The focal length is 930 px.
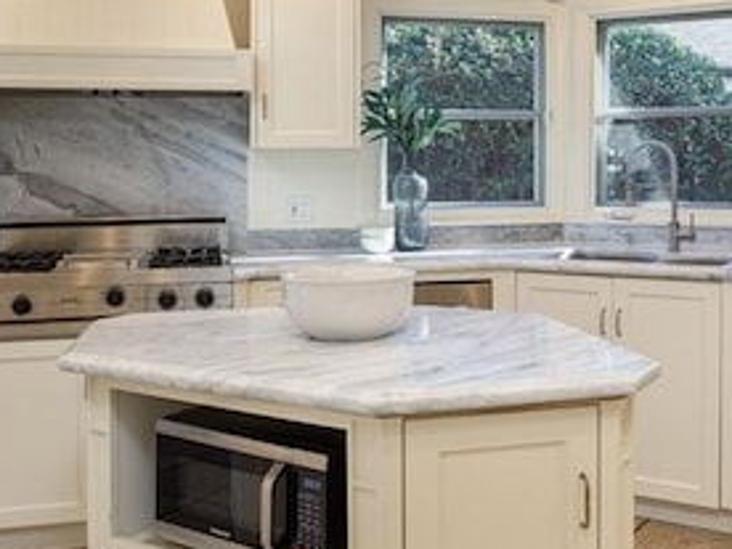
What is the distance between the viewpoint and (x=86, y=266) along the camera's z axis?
139 inches

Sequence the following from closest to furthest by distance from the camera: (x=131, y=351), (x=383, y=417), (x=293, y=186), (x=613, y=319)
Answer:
(x=383, y=417)
(x=131, y=351)
(x=613, y=319)
(x=293, y=186)

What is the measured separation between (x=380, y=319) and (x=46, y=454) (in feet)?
6.18

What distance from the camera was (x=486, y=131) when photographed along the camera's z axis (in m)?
4.37

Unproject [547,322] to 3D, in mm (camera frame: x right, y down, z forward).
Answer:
(460, 119, 2318)

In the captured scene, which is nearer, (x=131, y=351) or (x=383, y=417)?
(x=383, y=417)

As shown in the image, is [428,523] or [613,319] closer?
[428,523]

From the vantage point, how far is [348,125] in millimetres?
3885

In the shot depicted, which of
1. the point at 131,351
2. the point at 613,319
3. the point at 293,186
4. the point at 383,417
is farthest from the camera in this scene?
the point at 293,186

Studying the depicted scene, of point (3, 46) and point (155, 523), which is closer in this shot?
point (155, 523)

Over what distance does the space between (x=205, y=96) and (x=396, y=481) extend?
2.78 metres

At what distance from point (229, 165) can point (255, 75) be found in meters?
0.52

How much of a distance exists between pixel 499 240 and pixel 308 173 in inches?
36.9

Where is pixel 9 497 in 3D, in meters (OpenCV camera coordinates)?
(-1.23, 0.76, 3.53)

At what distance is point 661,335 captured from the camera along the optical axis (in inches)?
135

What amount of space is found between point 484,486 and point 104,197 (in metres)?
2.78

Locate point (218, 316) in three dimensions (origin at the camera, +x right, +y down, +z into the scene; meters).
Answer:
(-0.37, 0.10, 2.51)

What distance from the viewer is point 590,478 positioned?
1.78 meters

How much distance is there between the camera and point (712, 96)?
3.99 meters

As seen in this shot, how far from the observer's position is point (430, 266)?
12.0 ft

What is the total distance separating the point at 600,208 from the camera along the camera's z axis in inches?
168

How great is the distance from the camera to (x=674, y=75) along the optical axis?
408cm

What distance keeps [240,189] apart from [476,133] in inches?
44.4
